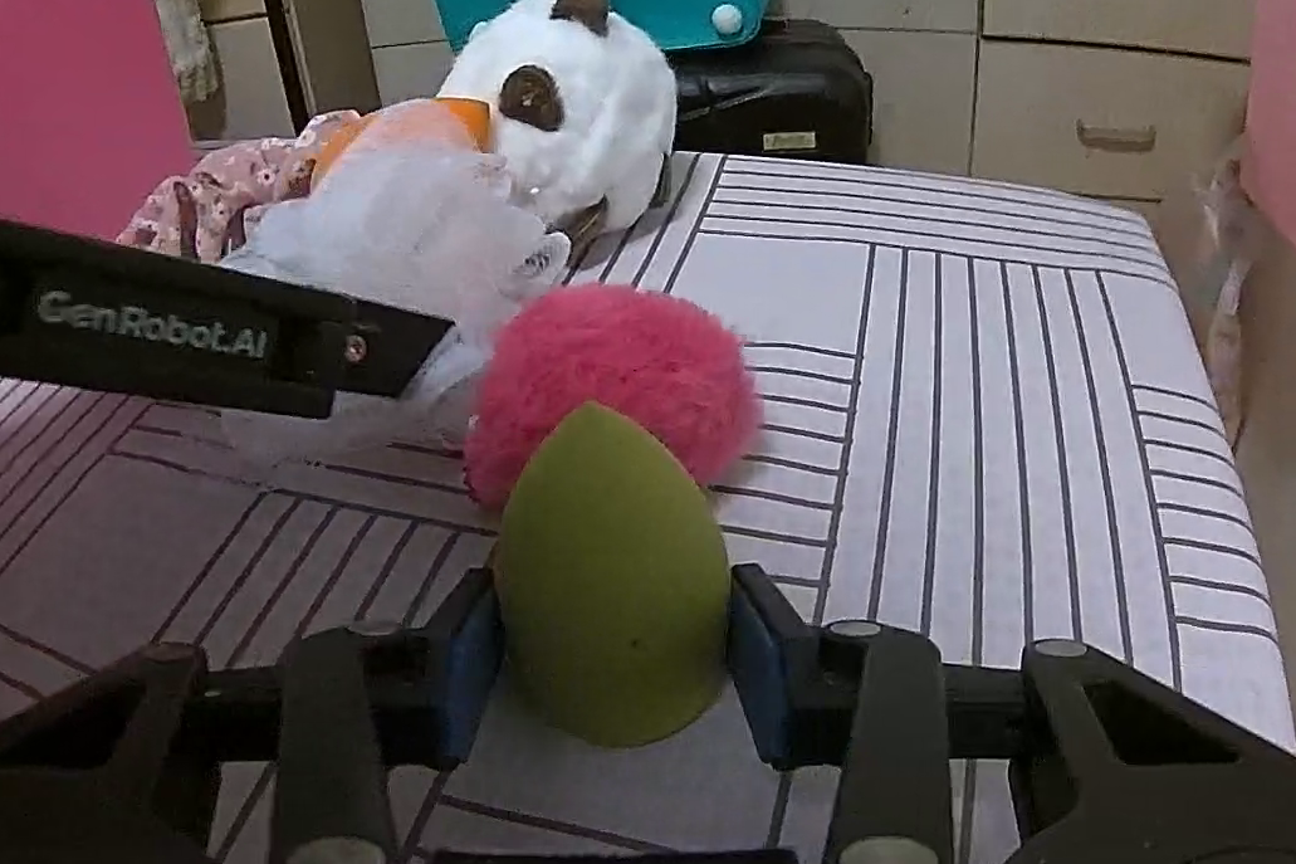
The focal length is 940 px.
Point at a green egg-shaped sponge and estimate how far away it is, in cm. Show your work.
Location: (612, 556)
Edges: (500, 595), (726, 554)
Size in pixels = √((726 − 500)² + (595 − 554)²) = 230 px
Actual size ≈ 3.3 cm
Depth = focal length × actual size ÷ size in pixels = 940 × 3.3 ÷ 230 = 13.5 cm
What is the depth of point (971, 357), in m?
0.228
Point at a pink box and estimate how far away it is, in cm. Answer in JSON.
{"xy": [19, 91], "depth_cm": 26.5}
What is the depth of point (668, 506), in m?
0.130
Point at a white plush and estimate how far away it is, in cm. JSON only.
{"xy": [606, 154], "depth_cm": 25.8}
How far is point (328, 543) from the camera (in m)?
0.193
